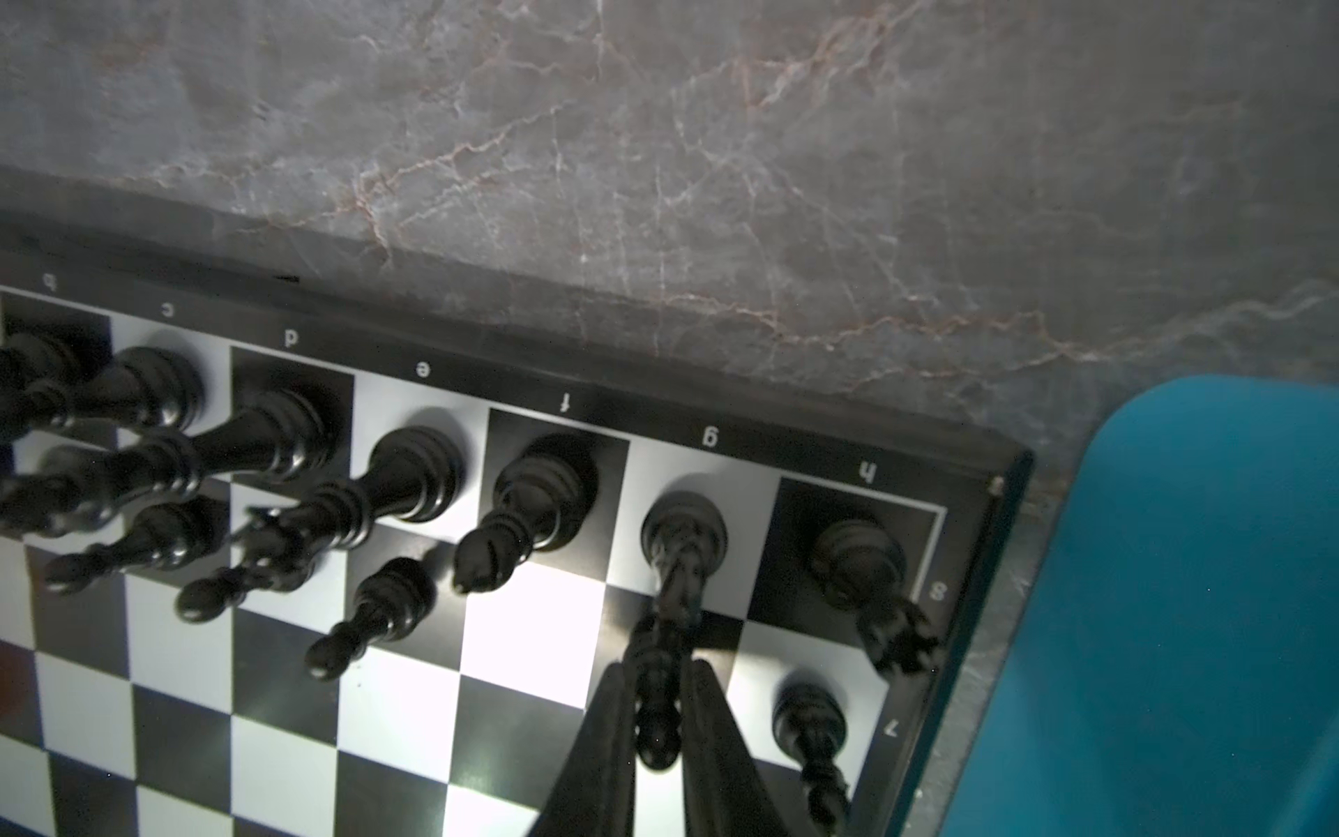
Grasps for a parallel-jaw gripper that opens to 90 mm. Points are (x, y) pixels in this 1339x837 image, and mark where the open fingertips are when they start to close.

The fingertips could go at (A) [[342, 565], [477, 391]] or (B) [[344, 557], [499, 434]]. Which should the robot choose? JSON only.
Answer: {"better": "A", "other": "blocked"}

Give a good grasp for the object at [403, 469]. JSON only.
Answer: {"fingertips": [[326, 431], [471, 534]]}

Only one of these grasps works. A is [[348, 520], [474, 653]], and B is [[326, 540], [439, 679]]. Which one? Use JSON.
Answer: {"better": "B", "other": "blocked"}

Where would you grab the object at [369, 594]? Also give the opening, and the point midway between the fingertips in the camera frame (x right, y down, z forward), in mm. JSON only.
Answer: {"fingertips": [[333, 616], [437, 598]], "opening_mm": 27, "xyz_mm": [-61, 41, 106]}

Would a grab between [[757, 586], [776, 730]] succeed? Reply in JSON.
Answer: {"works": false, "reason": "misses"}

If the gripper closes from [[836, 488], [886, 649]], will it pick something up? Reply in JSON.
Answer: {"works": true}

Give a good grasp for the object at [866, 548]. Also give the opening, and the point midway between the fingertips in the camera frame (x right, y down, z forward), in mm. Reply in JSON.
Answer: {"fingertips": [[779, 507], [938, 640]], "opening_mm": 39, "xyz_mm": [39, 28, 89]}

